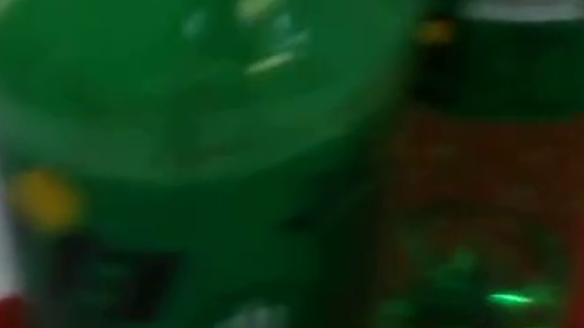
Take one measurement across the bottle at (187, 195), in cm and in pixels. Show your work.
True size ≈ 5.3 cm
Endpoints: (2, 195), (384, 195)
Size in the image = 384 - 2 = 382 px
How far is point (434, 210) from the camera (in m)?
0.257
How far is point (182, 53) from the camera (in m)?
0.131
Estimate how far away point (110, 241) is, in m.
0.137
